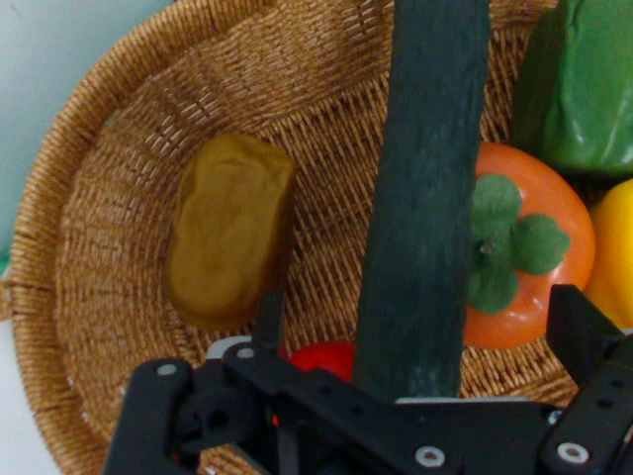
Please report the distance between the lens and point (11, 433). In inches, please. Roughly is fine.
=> 12
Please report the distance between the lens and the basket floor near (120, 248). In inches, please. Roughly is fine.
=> 12
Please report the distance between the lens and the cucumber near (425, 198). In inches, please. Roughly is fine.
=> 8
